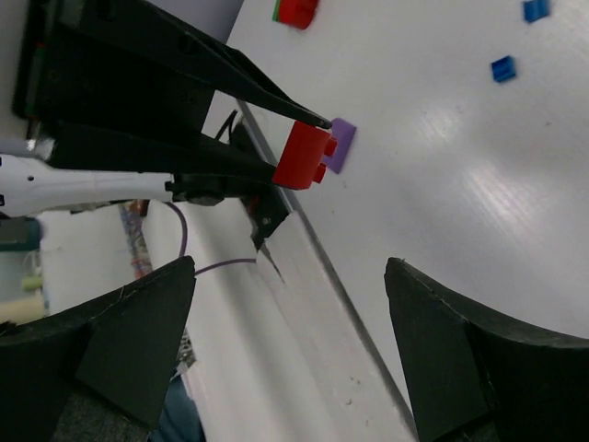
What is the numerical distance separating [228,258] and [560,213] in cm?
54.7

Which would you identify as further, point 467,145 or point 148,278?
point 467,145

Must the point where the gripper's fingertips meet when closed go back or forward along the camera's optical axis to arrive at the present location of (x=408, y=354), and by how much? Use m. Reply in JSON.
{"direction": "back", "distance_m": 0.034}

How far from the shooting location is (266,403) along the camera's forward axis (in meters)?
0.630

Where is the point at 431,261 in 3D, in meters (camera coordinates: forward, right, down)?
(0.368, 0.132, 0.043)

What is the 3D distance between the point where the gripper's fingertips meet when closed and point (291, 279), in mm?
397

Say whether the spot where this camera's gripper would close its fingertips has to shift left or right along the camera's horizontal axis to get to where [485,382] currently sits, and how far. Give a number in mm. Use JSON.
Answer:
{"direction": "right", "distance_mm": 40}

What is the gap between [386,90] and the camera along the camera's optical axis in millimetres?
399

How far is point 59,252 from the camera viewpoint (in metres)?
2.240

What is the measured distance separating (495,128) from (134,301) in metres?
0.322

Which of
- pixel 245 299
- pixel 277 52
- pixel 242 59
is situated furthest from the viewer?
pixel 245 299

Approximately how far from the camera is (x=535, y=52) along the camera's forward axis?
0.288 meters

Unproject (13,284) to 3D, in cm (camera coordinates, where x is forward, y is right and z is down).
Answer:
(216.7, -174.9, 40.0)

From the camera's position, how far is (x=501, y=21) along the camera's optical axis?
0.305 m

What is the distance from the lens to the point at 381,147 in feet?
1.338

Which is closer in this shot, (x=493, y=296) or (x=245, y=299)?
(x=493, y=296)

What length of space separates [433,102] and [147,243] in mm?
921

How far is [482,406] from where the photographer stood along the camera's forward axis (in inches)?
2.68

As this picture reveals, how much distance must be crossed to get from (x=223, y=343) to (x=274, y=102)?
2.158ft

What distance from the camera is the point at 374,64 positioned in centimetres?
41.0

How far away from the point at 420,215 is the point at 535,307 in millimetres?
131

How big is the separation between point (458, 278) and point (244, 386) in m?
0.496

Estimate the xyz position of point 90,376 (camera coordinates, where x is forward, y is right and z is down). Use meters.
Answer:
(0.077, -0.045, 0.034)

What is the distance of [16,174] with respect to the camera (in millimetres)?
410

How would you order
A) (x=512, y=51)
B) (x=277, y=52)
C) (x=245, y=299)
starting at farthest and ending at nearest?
1. (x=245, y=299)
2. (x=277, y=52)
3. (x=512, y=51)

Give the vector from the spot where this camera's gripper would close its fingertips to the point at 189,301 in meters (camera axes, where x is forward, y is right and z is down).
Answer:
(-0.009, -0.038, 0.013)

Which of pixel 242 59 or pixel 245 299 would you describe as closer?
pixel 242 59
